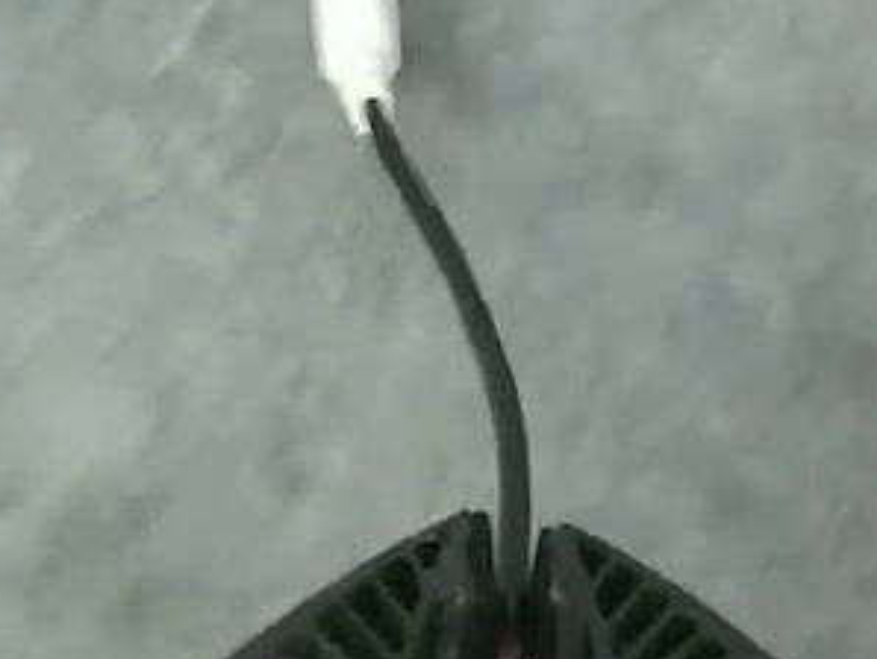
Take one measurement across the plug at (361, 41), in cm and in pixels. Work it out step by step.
Actual span ≈ 1.6 cm
Opposite edges: (314, 44), (399, 40)
Span in the image = √((399 - 314)² + (44 - 40)²) = 85 px
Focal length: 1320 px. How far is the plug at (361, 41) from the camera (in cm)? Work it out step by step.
Distance from the camera = focal length × actual span / span in the image = 1320 × 1.6 / 85 = 24.8 cm
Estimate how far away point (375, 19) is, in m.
0.246
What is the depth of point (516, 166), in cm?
27.7
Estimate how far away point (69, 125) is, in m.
0.251
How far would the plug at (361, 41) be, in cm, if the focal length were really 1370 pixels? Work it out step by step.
Distance from the camera = focal length × actual span / span in the image = 1370 × 1.6 / 85 = 25.8 cm
